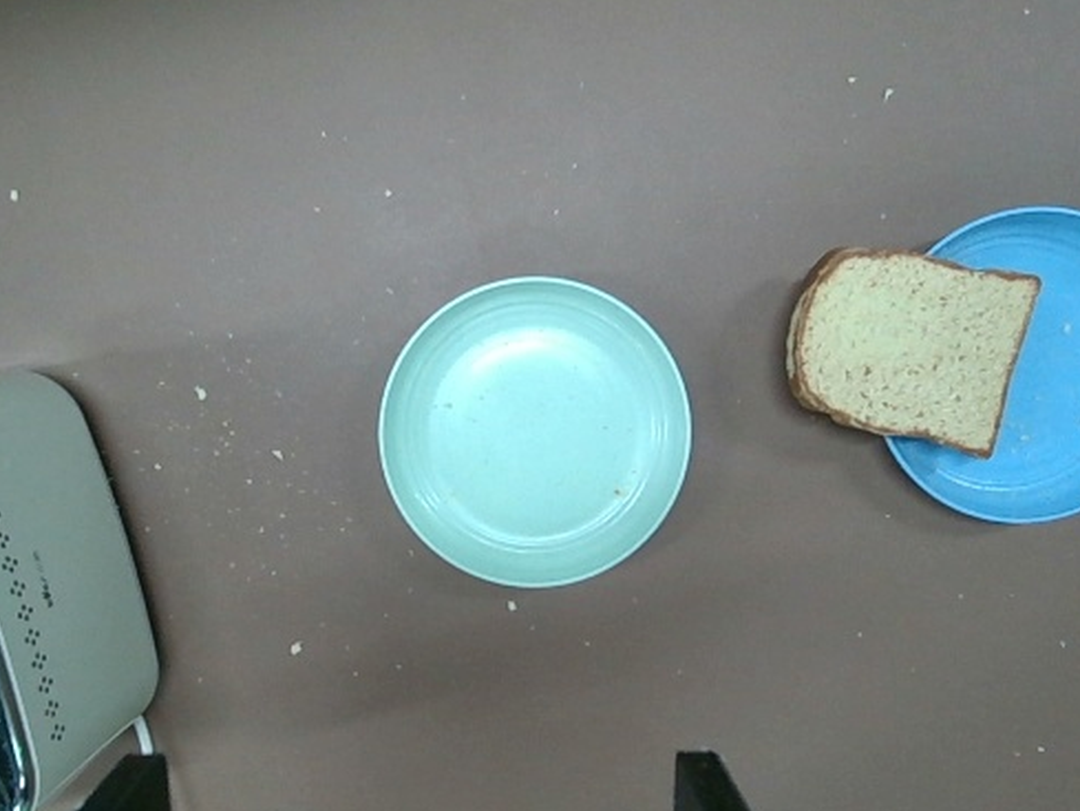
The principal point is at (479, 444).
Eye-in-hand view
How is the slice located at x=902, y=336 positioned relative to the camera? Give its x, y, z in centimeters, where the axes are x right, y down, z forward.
(25.1, -6.4, 50.6)
